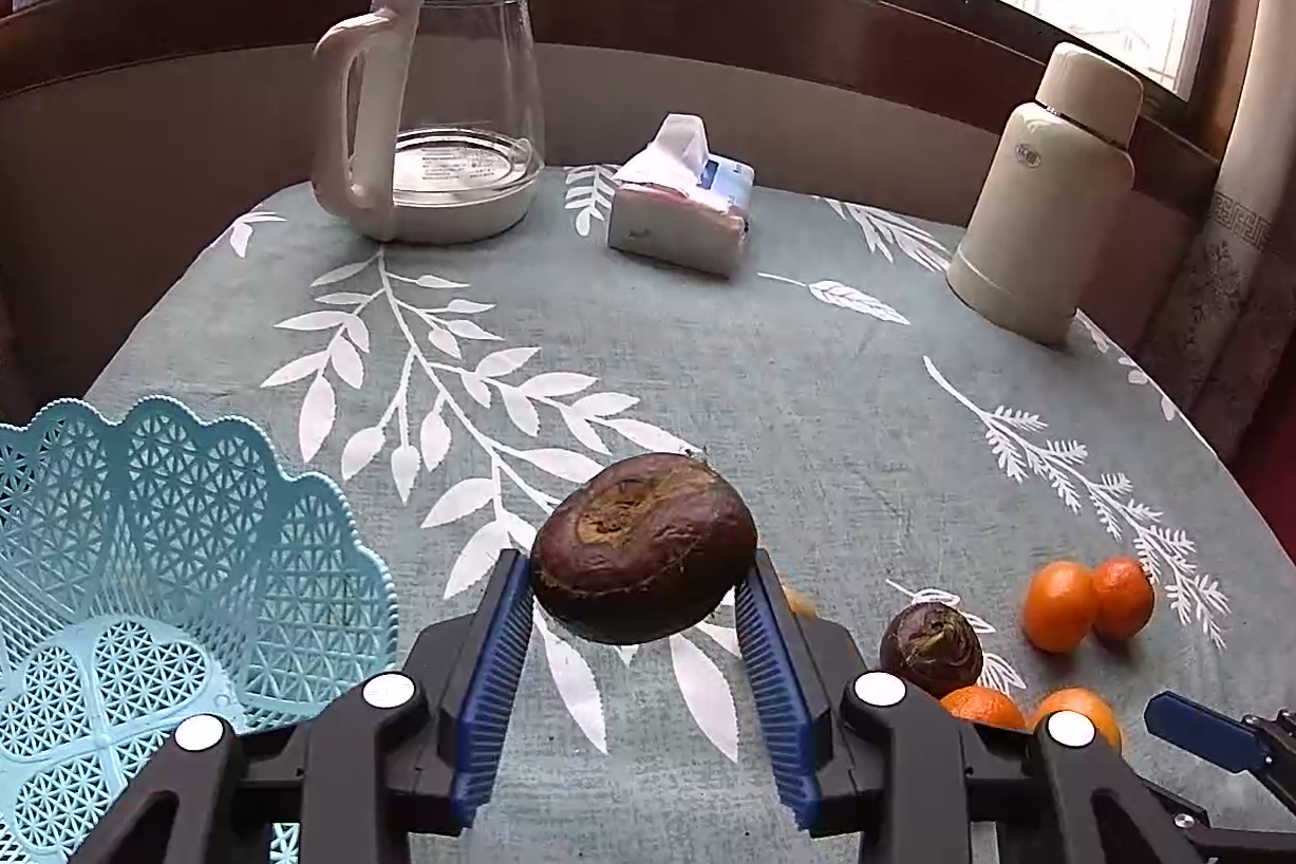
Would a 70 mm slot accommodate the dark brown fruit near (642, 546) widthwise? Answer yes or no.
yes
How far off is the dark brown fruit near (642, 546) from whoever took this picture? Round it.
10 cm
